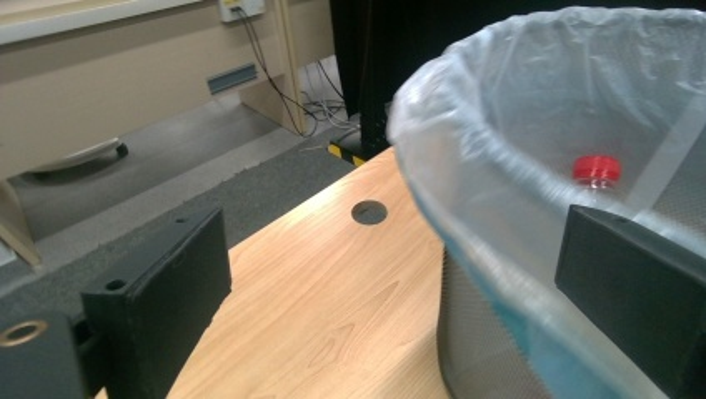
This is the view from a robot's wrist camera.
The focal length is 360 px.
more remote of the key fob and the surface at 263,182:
no key fob in this image
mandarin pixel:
not visible
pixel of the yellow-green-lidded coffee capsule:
no yellow-green-lidded coffee capsule visible
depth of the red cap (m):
0.3
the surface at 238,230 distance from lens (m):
1.4
